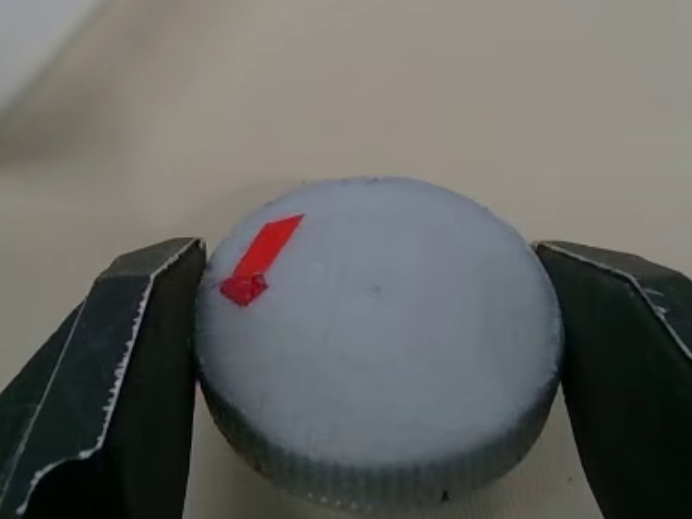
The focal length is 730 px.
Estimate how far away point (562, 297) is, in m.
0.092
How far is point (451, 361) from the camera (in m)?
0.083
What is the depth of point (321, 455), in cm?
7.7
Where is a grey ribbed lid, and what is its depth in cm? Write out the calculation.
Position in the image: (381, 370)
Edges: (196, 343), (560, 343)
Apparent span = 560 − 196 = 364 px
Actual span ≈ 4.4 cm
Distance = focal length × actual span ÷ apparent span = 730 × 4.4 ÷ 364 = 8.8 cm
